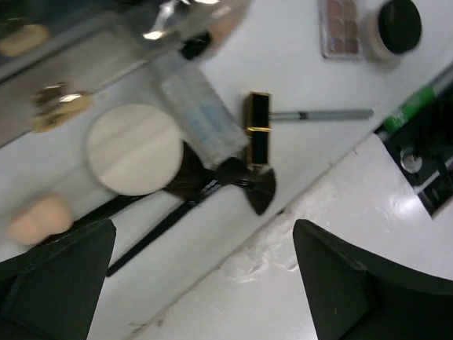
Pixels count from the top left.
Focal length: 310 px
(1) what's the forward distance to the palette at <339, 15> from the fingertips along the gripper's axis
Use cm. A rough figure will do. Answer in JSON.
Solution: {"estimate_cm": 29}
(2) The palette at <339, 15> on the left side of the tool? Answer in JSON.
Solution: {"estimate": false}
